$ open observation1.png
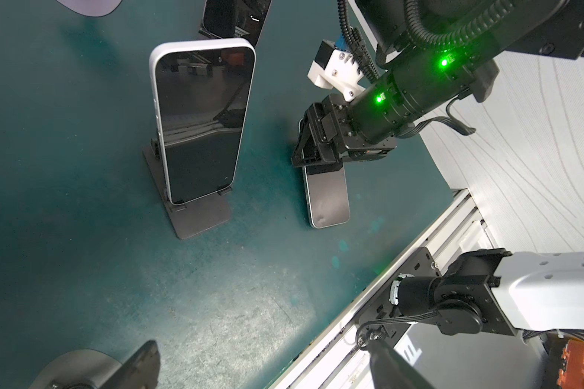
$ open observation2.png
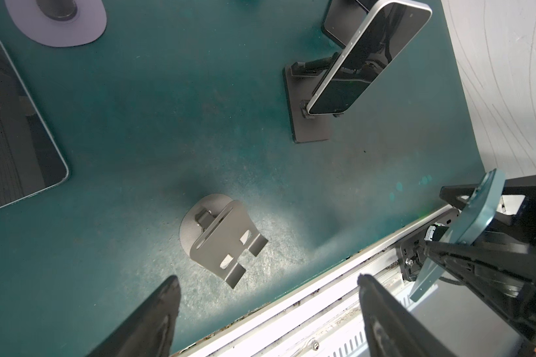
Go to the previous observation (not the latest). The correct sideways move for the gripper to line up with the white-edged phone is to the left.
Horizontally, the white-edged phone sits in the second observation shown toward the right.
